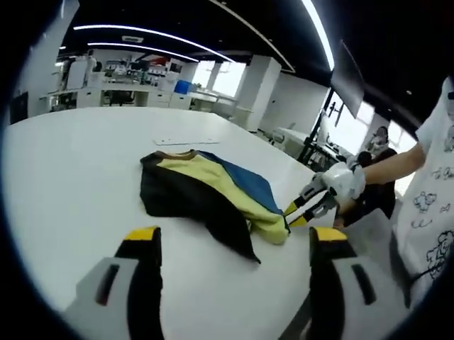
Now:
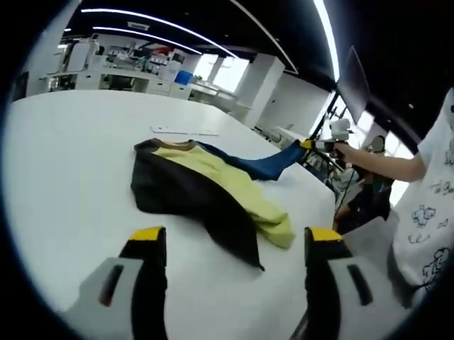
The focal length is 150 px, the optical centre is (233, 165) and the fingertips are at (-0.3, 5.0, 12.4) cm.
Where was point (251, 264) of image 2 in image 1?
[249, 257]
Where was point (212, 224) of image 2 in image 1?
[212, 225]
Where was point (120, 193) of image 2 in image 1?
[130, 202]
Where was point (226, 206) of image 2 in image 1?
[223, 207]
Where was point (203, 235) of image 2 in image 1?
[205, 234]
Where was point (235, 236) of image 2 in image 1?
[233, 235]
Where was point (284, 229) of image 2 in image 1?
[279, 226]
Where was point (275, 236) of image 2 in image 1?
[270, 234]
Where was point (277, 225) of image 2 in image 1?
[272, 223]
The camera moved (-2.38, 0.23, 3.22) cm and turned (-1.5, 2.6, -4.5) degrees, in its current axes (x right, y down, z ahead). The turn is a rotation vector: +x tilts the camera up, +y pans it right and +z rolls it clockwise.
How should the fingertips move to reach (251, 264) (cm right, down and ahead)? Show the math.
Match in image 1: (249, 257)
Lens distortion: too large to triangulate
Depth ≈ 19.9 cm
Right of the camera ≈ 2.9 cm
Down from the camera ≈ 15.6 cm
Offset = (right, down, depth) - fingertips = (2.9, 15.6, 19.9) - (-0.3, 5.0, 12.4) = (3.2, 10.6, 7.5) cm
Is that point where the fingertips would close? no
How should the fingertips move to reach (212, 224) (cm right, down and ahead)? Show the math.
Match in image 1: (212, 225)
Lens distortion: small
Without the rotation = (212, 225) rotated by (1.5, -2.6, 4.5) degrees = (201, 219)
Parallax in x = 201 - 212 = -11 px
Pixels from centre = 201 - 233 = -32 px
Depth = (focal length * move right - pixels from centre * move ahead) / parallax = (150 * (-2.38) - (-32) * 3.22) / (-11) = (-357 - (-103.04)) / (-11) = -253.96 / (-11) = 23.1 cm
Right of the camera ≈ -3.5 cm
Down from the camera ≈ 9.7 cm
Offset = (right, down, depth) - fingertips = (-3.5, 9.7, 23.1) - (-0.3, 5.0, 12.4) = (-3.2, 4.7, 10.7) cm
Is that point where the fingertips would close? no
